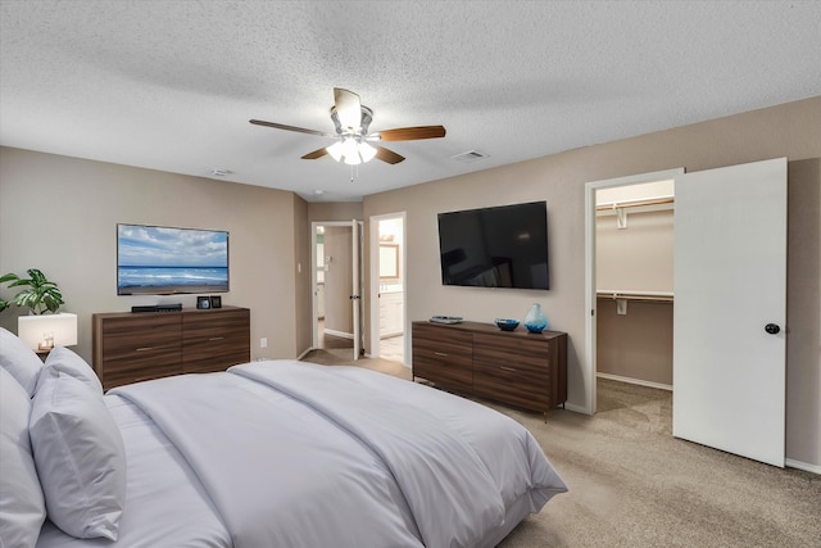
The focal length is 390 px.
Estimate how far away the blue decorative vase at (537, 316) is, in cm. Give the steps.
Endpoints: (535, 303), (535, 333)
Real size ≈ 27.8 cm
Size in the image = 333 − 303 = 30 px
Depth = focal length × real size ÷ size in the image = 390 × 27.8 ÷ 30 = 361.4 cm
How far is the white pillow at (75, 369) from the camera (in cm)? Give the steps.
Endpoints: (36, 386), (102, 386)
Real size ≈ 30.0 cm
Size in the image = 102 − 36 = 66 px
Depth = focal length × real size ÷ size in the image = 390 × 30.0 ÷ 66 = 177.3 cm
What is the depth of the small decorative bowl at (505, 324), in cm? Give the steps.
Endpoints: (494, 321), (519, 324)
Real size ≈ 23.9 cm
Size in the image = √((519 − 494)² + (324 − 321)²) = 25 px
Depth = focal length × real size ÷ size in the image = 390 × 23.9 ÷ 25 = 372.8 cm
